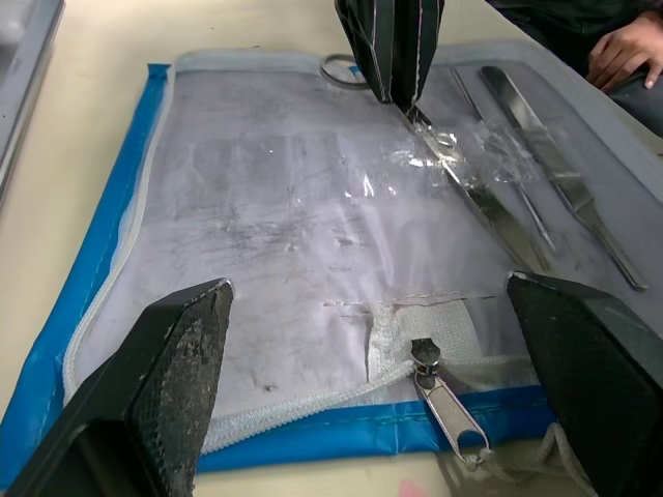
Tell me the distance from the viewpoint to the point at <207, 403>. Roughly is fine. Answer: 3 in or so.
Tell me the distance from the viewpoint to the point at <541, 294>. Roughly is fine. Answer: 3 in.
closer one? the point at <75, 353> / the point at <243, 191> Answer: Should be the point at <75, 353>.
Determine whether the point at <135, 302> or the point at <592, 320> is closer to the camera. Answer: That would be the point at <592, 320>.
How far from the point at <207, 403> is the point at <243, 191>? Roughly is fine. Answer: I'd say 3 in.
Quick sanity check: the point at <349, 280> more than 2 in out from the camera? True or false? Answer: true
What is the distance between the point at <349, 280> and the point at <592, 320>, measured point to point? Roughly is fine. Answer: Best guess: 2 in.
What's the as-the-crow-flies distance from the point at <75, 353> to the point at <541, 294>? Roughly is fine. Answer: Around 4 in.
